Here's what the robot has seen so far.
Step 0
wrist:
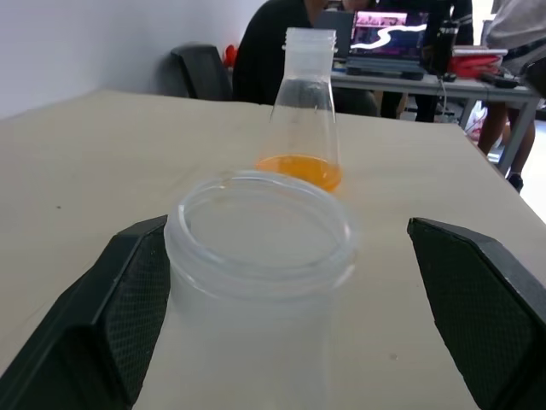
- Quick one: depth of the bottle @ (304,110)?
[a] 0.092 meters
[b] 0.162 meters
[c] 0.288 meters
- [c]
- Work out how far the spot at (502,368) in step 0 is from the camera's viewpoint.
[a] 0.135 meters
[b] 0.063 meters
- [b]
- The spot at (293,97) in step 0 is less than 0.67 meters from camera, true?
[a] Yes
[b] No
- [a]
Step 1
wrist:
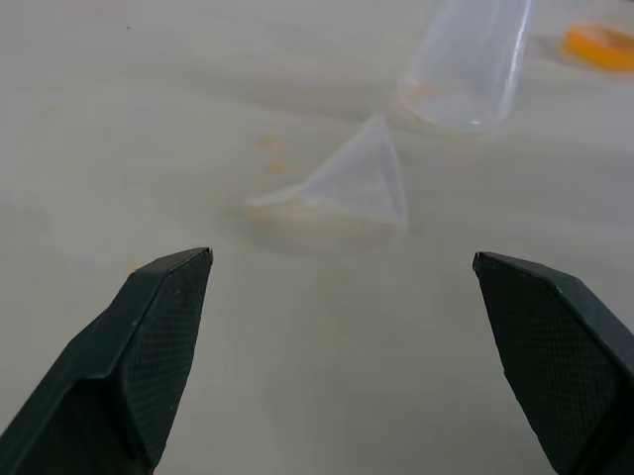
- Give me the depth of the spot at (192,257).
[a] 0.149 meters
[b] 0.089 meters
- [b]
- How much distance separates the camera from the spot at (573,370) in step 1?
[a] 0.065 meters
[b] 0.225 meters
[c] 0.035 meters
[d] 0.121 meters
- [a]
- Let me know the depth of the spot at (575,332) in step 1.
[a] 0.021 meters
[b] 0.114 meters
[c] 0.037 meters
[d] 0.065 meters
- [d]
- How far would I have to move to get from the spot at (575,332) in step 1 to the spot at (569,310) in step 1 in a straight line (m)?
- 0.004 meters
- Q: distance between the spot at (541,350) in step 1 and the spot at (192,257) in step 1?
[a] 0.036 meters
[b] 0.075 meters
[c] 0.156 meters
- [b]
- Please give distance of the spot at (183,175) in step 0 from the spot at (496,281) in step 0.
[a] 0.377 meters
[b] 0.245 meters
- [a]
